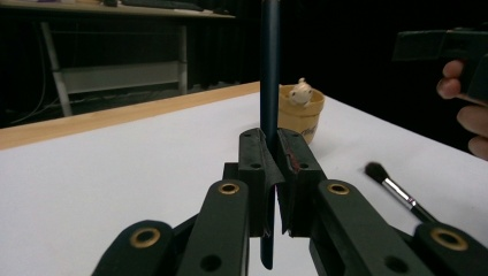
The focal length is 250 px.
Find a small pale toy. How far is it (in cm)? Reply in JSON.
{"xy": [300, 93], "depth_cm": 31.9}
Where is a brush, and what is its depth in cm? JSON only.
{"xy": [375, 170], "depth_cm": 33.3}
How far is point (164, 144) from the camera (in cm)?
35.3
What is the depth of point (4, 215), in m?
0.226
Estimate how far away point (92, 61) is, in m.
1.453
